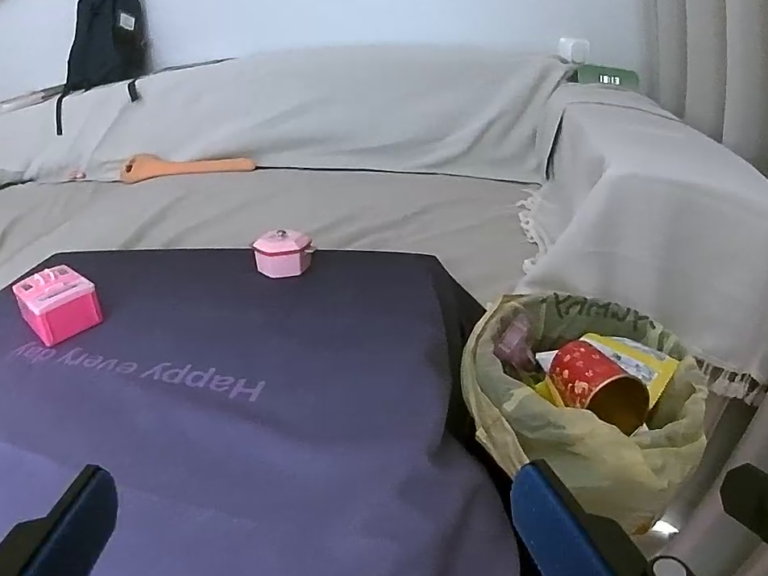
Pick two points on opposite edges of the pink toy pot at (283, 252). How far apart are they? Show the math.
Real span: about 6.5 cm
Opposite edges: (255, 254), (311, 254)
Apparent span = 311 - 255 = 56 px
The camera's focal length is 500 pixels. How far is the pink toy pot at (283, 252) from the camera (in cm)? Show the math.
Depth = focal length * real span / apparent span = 500 * 6.5 / 56 = 58.0 cm
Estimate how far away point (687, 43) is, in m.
0.60
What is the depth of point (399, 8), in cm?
108.7
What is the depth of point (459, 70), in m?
0.94
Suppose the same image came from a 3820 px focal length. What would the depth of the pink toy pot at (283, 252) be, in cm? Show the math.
Depth = focal length * real span / apparent span = 3820 * 6.5 / 56 = 443.4 cm
